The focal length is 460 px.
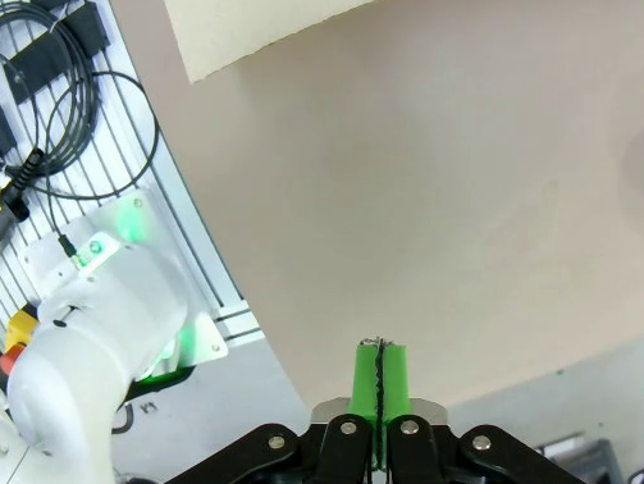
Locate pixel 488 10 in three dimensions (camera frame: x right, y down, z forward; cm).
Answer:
(12.1, -17.3, 29.9)

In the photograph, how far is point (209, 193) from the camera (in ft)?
1.201

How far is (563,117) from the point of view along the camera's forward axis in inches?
12.75

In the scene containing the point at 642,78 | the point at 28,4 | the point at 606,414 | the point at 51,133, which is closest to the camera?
the point at 642,78

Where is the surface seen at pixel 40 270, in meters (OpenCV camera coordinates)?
(-0.386, 0.038, 0.552)

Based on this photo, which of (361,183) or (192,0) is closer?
(192,0)

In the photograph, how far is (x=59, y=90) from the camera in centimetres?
47.5

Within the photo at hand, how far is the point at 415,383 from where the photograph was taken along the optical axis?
1.389 ft

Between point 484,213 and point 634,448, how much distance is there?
2.023 metres

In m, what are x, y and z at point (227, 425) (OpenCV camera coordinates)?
(-0.359, 0.678, 1.606)

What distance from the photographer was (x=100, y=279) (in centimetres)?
46.1

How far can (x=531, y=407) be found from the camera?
1502 mm

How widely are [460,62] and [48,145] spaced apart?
0.481 meters

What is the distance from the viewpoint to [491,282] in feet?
1.247

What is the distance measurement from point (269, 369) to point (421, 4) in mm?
1358

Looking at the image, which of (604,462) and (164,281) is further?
(604,462)

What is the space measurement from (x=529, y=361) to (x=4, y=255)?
69.0cm

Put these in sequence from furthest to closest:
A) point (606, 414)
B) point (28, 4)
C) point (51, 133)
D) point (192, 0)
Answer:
point (606, 414), point (51, 133), point (28, 4), point (192, 0)

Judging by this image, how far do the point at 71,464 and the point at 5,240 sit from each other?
378mm

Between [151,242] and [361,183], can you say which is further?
[151,242]

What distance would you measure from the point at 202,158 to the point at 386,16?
177 millimetres

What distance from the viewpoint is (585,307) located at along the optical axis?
384mm

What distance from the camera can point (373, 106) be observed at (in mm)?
333
